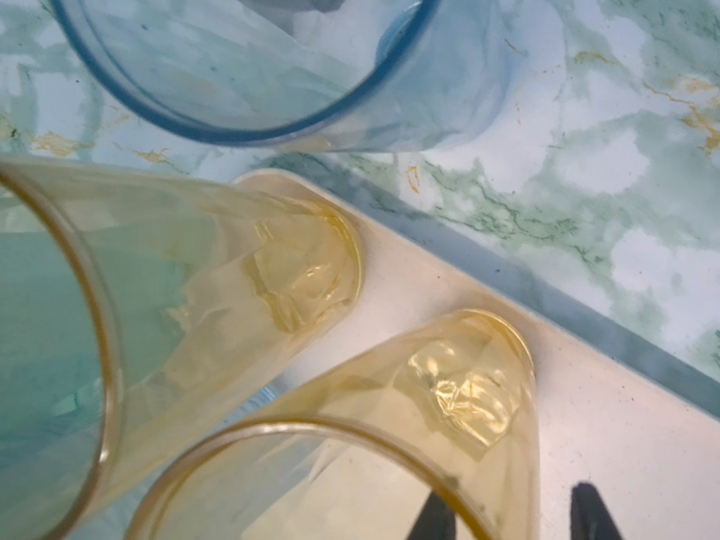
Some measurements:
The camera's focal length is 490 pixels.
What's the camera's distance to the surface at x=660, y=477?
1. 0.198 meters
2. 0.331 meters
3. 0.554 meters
1. 0.198 meters
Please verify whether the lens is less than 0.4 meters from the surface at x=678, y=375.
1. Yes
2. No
1. Yes
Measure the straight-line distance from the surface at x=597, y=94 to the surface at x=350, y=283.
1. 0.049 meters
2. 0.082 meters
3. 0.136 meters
3. 0.136 meters
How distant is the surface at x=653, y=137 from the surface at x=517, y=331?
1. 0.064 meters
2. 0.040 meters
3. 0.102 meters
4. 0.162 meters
3. 0.102 meters
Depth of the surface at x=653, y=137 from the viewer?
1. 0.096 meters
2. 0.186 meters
2. 0.186 meters
